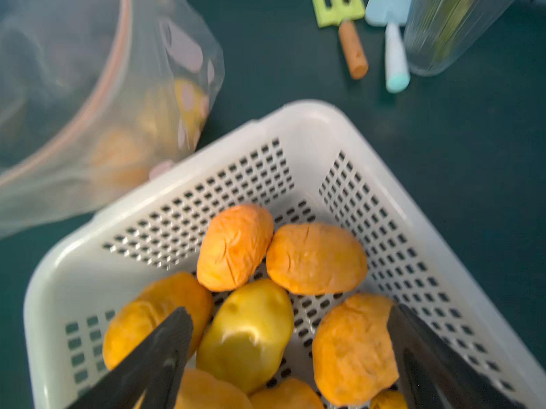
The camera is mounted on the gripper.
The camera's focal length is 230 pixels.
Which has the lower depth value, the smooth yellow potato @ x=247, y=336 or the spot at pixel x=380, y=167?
spot at pixel x=380, y=167

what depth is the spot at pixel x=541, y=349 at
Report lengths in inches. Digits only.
8

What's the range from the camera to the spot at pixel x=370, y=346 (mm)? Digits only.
179

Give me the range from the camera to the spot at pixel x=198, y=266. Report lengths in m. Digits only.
0.21

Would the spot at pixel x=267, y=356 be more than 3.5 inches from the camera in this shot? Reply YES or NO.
YES

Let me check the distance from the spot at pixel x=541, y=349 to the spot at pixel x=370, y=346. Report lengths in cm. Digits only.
18

